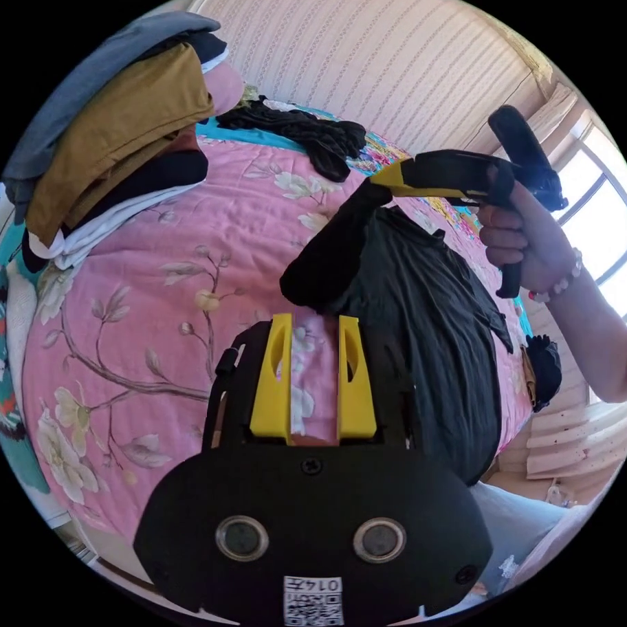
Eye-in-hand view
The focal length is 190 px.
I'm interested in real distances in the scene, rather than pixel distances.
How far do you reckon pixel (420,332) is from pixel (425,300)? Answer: Approx. 0.089 m.
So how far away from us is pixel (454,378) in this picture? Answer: Approx. 0.298 m.
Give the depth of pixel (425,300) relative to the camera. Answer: Approx. 0.362 m.
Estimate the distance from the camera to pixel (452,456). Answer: Approx. 0.227 m.
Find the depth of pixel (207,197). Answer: Approx. 0.269 m.
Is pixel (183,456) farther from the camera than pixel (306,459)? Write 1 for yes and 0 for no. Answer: 1
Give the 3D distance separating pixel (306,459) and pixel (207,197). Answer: Approx. 0.374 m.
